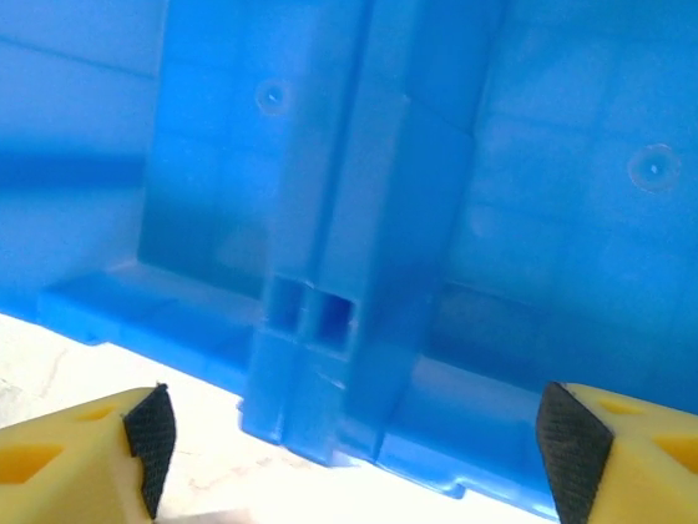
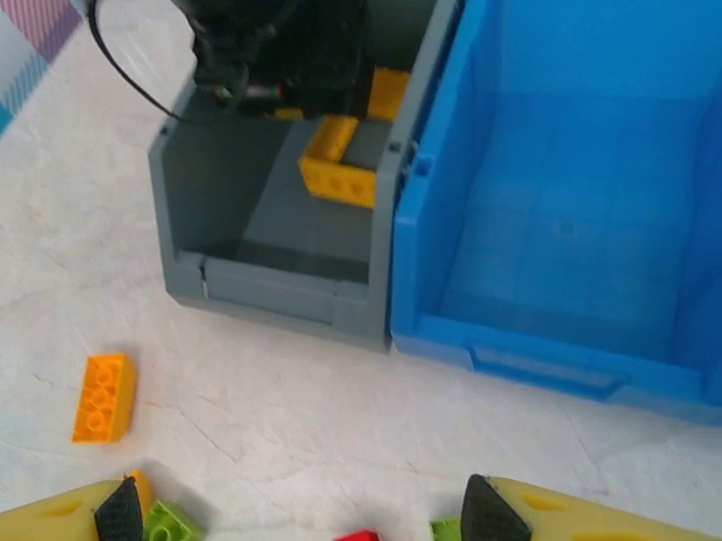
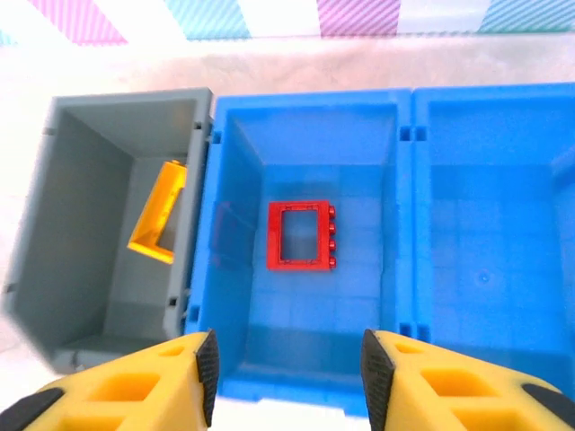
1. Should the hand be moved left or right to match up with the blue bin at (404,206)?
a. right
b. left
a.
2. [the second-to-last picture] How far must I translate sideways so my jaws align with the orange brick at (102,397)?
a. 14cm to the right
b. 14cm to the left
b.
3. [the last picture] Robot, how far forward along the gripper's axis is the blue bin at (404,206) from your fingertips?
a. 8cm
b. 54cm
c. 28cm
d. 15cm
d.
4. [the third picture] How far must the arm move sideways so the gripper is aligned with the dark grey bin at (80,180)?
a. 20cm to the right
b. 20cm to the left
b.
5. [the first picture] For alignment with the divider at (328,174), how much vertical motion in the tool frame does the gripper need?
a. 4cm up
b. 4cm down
a.
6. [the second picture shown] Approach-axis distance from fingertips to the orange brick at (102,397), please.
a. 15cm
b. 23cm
b.
